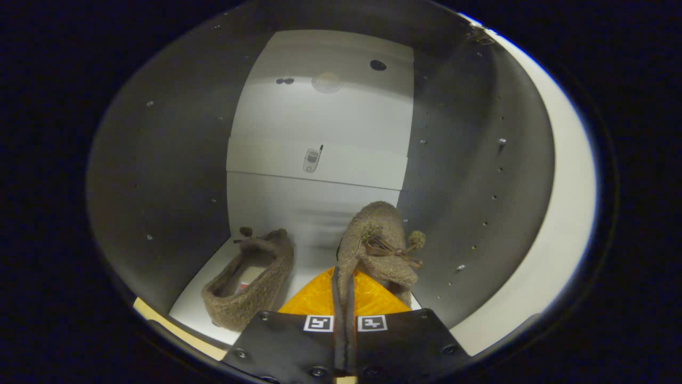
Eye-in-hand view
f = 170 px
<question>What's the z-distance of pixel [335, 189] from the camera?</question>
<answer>31.0 cm</answer>
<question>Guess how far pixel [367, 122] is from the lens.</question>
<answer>28.6 cm</answer>
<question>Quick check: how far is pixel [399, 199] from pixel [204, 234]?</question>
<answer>35.7 cm</answer>
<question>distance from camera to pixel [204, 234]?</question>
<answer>21.5 cm</answer>
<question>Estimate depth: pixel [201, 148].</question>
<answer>18.7 cm</answer>
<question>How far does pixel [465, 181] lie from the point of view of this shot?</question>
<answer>15.6 cm</answer>
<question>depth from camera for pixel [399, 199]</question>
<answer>31.3 cm</answer>
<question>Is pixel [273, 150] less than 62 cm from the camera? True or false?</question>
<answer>True</answer>
